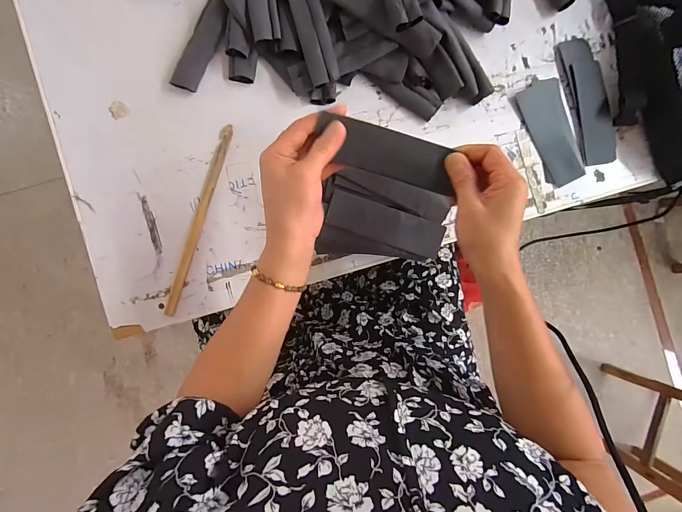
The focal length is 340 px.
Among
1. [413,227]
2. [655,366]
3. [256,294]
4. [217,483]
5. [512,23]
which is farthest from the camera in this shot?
[655,366]

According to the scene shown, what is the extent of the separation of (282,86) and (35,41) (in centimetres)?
33.0

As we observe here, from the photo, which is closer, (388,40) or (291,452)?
(291,452)

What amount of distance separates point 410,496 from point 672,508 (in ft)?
5.37

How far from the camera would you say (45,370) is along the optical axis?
1.26m

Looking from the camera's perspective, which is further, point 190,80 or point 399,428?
point 190,80

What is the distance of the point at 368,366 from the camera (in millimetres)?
395

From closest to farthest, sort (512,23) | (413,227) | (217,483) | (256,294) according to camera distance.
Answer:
(217,483), (256,294), (413,227), (512,23)

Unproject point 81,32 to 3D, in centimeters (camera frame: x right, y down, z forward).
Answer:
(-35.4, -30.5, 46.9)

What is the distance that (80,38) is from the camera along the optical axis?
0.47m

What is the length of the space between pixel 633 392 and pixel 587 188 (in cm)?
115.4

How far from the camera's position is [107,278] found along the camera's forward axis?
465 mm

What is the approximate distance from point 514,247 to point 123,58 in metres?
0.55

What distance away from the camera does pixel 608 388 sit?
131.9cm

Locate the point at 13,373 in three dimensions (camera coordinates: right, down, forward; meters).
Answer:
(-1.194, 0.429, 1.255)

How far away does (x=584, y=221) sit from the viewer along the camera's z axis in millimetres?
1343

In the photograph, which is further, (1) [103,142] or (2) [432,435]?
(1) [103,142]

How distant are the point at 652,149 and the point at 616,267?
3.404 ft

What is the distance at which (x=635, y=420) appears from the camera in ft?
4.12

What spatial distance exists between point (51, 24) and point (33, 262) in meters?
1.20

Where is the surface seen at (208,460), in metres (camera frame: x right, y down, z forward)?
(-0.094, 0.145, 0.244)

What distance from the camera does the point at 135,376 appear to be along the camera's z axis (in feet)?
3.98

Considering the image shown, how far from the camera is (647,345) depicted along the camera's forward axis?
4.341 ft
